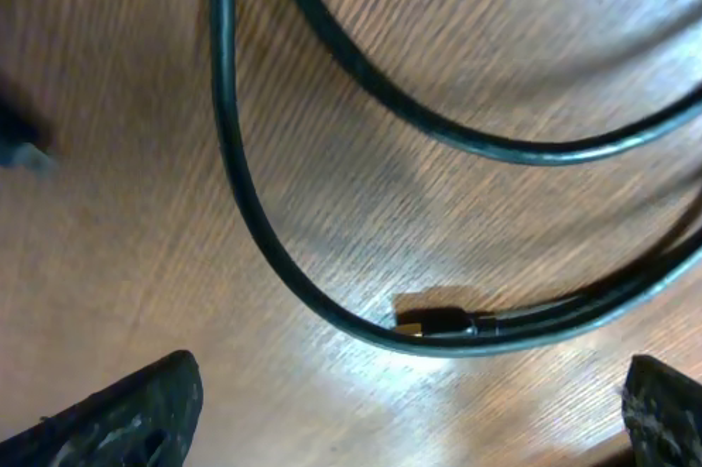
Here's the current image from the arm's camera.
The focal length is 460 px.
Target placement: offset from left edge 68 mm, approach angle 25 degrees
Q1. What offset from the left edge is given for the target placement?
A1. 68 mm

Q2. remaining fingertip advance to the small connector located at <432, 323>?
A2. about 0.074 m

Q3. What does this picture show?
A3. A dark cable curves across a brown wood-grain surface, with a small metal-tipped piece beside it and dark gripper fingers at the bottom corners.

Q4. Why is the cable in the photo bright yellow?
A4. The cable isn't bright yellow; it is dark, close to black.

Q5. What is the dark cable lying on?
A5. The dark cable is lying on a brown wood-grain surface.

